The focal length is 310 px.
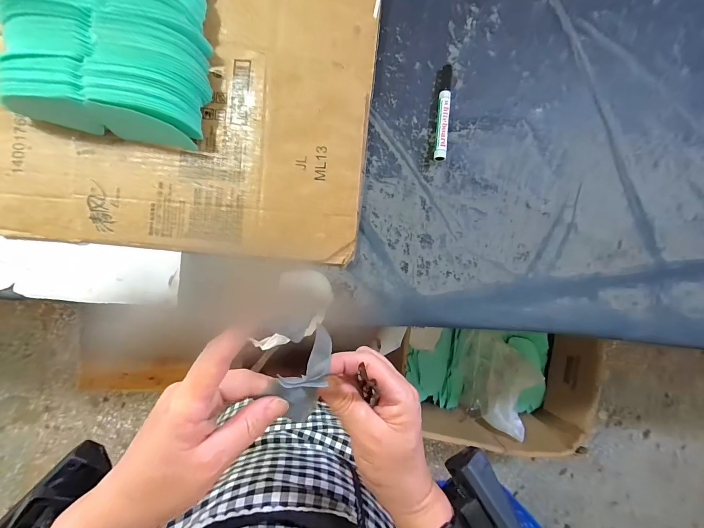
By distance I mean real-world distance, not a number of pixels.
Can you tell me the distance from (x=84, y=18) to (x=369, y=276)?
1.511 ft

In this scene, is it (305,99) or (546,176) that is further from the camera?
(546,176)

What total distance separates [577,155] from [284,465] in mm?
591

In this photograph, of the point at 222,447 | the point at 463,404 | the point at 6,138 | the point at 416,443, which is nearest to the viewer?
the point at 222,447

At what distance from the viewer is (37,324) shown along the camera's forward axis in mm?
1057

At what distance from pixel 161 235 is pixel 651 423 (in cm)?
169.5

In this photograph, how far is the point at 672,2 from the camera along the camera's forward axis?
50.0 cm

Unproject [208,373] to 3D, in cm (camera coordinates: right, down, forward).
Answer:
(-9.1, 6.9, 19.9)

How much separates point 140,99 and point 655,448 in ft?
6.040

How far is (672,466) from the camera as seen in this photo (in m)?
1.187

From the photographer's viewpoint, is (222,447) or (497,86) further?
(497,86)

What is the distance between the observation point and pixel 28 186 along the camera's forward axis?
0.418m

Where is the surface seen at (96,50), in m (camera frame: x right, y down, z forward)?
(-0.302, -0.253, 0.372)

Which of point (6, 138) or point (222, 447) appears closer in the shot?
point (222, 447)

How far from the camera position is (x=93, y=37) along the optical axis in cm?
36.8

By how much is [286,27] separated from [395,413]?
0.503 meters

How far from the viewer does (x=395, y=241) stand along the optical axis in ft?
1.510

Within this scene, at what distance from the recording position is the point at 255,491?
302 mm

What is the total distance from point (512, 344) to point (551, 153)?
0.737 metres

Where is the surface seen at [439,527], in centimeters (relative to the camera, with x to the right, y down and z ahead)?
(6.6, 19.8, 23.5)

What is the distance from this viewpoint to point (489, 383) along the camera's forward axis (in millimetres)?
1007

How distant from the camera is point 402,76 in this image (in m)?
0.464

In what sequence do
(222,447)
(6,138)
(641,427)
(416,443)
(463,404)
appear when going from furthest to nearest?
(641,427) → (463,404) → (6,138) → (416,443) → (222,447)
